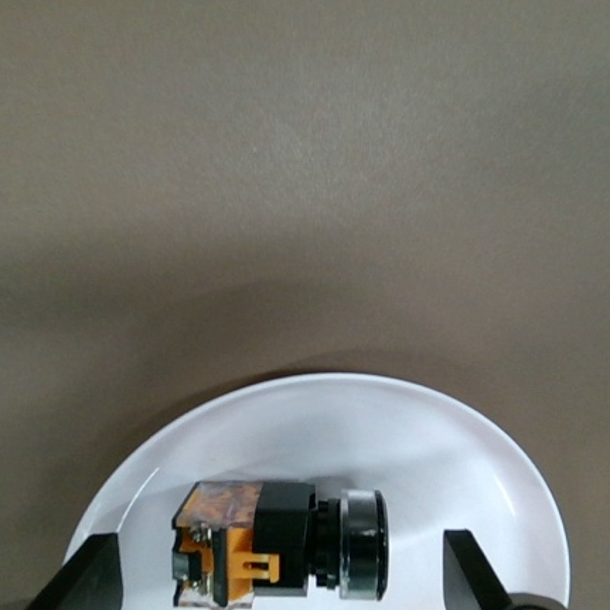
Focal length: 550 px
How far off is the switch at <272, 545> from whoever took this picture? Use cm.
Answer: 16.8 cm
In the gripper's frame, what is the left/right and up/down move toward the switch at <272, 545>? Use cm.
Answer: left 0.3 cm; down 0.3 cm
